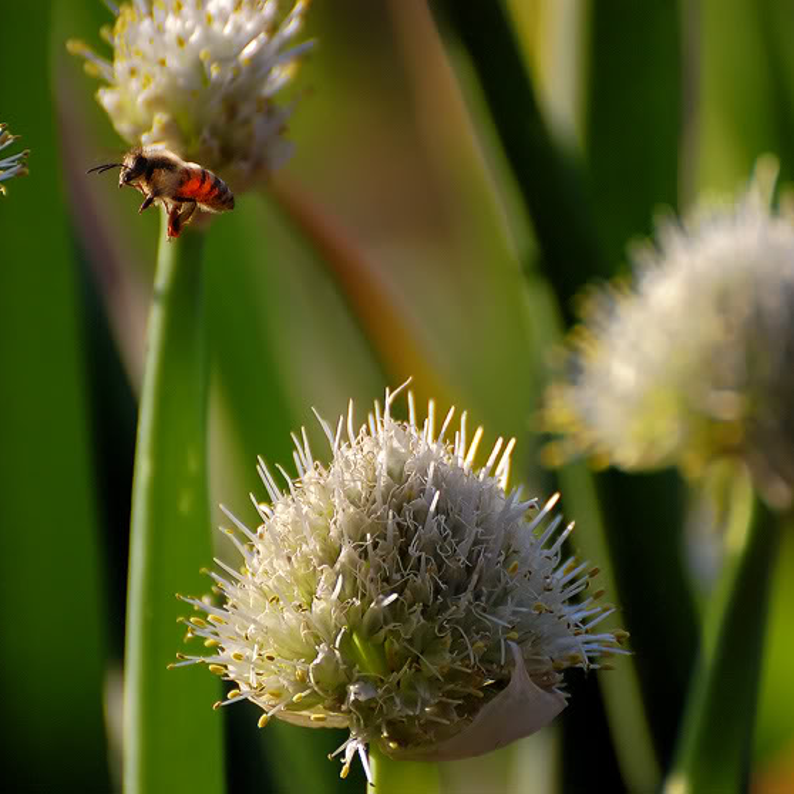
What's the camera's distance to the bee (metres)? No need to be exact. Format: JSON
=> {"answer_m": 0.20}
